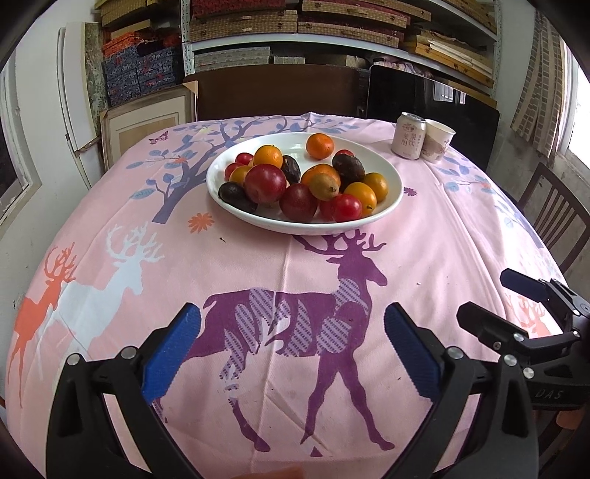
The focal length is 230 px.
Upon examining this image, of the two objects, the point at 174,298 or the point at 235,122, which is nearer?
the point at 174,298

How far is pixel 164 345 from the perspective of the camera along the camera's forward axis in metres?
0.073

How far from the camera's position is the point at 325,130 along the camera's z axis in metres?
0.468

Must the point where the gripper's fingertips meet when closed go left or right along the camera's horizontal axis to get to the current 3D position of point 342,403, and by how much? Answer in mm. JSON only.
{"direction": "right", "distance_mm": 36}

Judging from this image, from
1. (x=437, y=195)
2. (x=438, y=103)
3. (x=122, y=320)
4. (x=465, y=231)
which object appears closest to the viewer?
(x=122, y=320)

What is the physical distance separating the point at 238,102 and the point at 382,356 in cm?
118.2

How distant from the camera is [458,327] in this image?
0.161 meters

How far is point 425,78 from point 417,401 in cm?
127.4

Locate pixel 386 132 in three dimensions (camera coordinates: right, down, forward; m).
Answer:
(0.245, -0.287, 0.502)

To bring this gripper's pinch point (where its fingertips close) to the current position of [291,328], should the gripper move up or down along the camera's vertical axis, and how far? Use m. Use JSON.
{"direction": "down", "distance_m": 0.032}

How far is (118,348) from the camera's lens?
0.453 feet

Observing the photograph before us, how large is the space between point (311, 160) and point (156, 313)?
30.8 centimetres

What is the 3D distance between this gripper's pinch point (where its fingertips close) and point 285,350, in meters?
0.053

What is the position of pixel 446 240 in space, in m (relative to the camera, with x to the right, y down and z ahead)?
(0.196, -0.004, 0.241)

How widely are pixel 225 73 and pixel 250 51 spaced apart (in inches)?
6.80

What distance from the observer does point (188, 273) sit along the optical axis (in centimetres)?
20.1

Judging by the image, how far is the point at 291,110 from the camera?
1004 millimetres

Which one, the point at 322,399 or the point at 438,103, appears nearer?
the point at 322,399

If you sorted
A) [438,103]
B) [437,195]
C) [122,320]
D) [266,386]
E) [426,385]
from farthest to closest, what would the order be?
[438,103]
[437,195]
[122,320]
[266,386]
[426,385]

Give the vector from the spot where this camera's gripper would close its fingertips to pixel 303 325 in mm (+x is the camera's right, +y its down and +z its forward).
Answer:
(9, 31, 40)

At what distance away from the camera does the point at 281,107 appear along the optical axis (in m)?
0.992

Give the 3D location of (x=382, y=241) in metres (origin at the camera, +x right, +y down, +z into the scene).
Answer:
(0.099, -0.001, 0.235)

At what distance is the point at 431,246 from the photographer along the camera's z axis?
23.2 cm

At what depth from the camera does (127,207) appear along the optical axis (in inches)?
10.50

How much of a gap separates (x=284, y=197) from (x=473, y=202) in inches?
13.39

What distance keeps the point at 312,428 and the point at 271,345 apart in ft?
0.234
